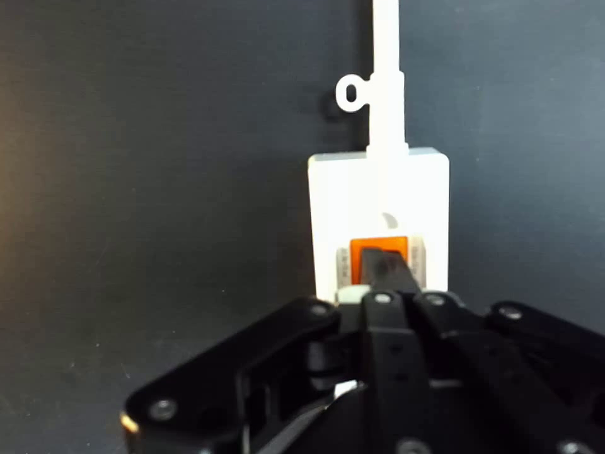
The spot at pixel 283,118 is at a depth of 8 inches.
The segment joining the spot at pixel 460,227 and the spot at pixel 319,26 has a length of 4 inches.
From the lens, the spot at pixel 454,108 is about 8 inches away.
The vector from the spot at pixel 201,262 to the spot at pixel 283,118 has a length of 3 inches.
